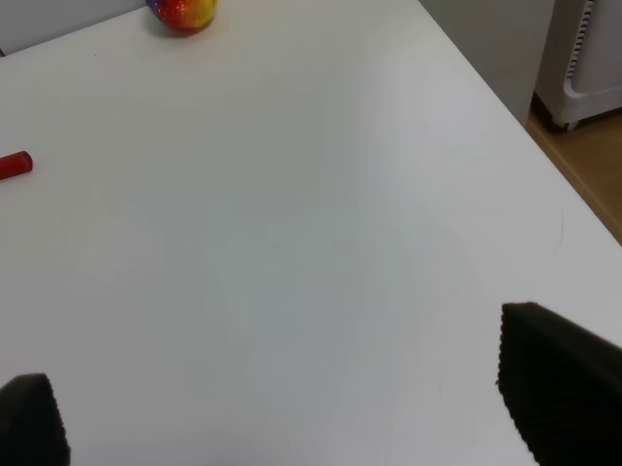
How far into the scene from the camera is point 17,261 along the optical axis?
42.8 centimetres

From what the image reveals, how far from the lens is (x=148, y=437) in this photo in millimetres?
331

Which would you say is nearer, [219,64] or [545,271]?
[545,271]

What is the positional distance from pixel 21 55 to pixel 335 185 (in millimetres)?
374

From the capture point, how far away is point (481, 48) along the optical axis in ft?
2.872

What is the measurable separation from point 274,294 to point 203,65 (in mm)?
273

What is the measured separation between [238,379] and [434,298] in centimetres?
12.5

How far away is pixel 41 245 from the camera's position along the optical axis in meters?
0.435

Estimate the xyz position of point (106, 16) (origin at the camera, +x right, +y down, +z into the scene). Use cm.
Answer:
(-21.6, -22.9, 64.0)

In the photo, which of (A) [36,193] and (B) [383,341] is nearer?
(B) [383,341]

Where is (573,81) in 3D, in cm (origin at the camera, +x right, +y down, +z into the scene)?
(52.1, -30.0, 119.6)

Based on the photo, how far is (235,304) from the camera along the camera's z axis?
379mm

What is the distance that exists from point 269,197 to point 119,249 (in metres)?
0.112

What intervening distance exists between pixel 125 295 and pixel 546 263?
0.269 metres

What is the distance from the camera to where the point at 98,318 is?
1.271 feet

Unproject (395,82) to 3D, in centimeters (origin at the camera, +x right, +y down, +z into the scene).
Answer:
(7.1, -12.6, 50.5)

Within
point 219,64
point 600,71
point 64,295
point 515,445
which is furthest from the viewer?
point 600,71

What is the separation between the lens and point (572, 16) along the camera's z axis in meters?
1.091

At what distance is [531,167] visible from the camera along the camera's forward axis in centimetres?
42.2

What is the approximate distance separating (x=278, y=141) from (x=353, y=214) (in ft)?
0.332

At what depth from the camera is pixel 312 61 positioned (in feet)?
1.769

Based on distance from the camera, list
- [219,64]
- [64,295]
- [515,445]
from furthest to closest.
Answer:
[219,64]
[64,295]
[515,445]

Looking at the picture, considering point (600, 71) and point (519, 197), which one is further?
point (600, 71)
